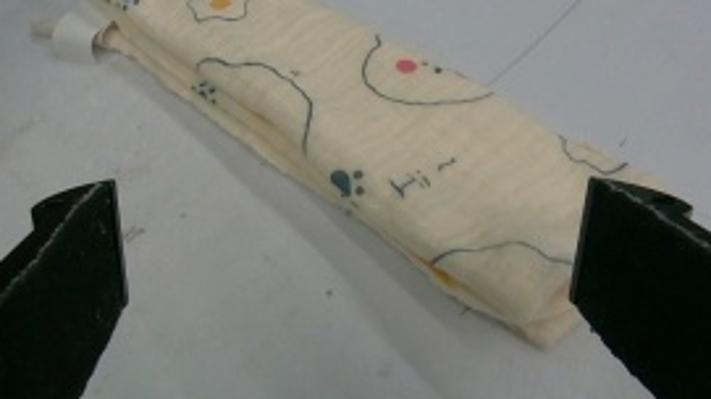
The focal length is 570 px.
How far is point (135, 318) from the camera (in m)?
0.201
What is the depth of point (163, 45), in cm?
26.0
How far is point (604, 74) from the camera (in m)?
0.225
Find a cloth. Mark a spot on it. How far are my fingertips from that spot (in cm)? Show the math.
Where the fingertips would meet: at (333, 221), depth ≈ 11.2 cm
Cloth: at (405, 143), depth ≈ 19.6 cm
Ahead = object depth - fingertip depth = 19.6 - 11.2 = 8.4 cm
Right of the fingertips ≈ 3.1 cm
Down from the fingertips ≈ -2.2 cm
Straight-line distance = √(ahead² + right² + down²) = √(8.4² + 3.1² + (-2.2)²) = 9.2 cm
